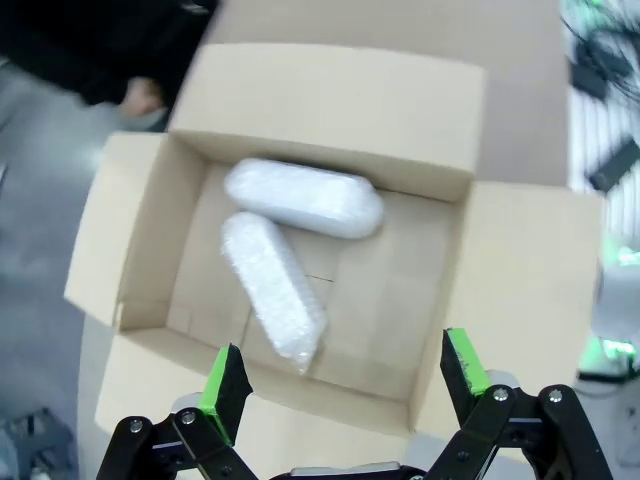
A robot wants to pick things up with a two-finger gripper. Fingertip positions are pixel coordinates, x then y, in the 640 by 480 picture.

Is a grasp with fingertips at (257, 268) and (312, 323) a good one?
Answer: No

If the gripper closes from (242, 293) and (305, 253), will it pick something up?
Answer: Yes

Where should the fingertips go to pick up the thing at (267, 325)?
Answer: [[245, 299], [318, 279]]

